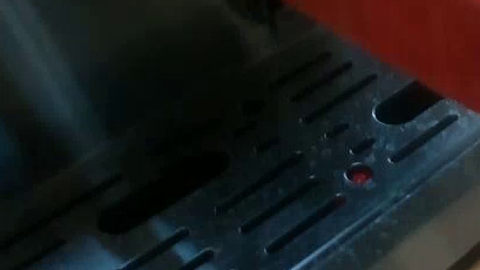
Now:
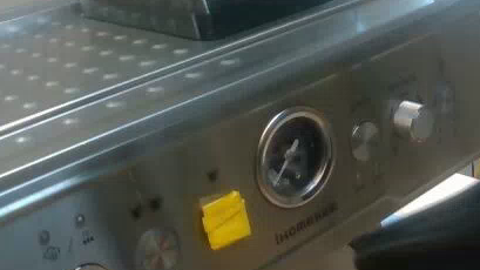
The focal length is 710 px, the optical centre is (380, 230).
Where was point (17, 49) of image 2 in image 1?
out of view
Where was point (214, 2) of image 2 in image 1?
out of view
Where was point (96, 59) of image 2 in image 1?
out of view
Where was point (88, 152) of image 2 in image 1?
out of view
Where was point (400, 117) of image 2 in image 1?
out of view
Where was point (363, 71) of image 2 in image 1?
out of view
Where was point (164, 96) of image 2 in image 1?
out of view
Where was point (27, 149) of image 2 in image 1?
out of view
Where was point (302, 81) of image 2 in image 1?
out of view
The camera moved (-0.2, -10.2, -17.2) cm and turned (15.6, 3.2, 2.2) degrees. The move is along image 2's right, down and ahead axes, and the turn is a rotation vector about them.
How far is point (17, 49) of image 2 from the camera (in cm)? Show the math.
In image 1: out of view, so can't triangulate
Depth by eye ≈ 36.0 cm
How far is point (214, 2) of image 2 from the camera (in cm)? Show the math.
In image 1: out of view, so can't triangulate
Depth by eye ≈ 32.8 cm
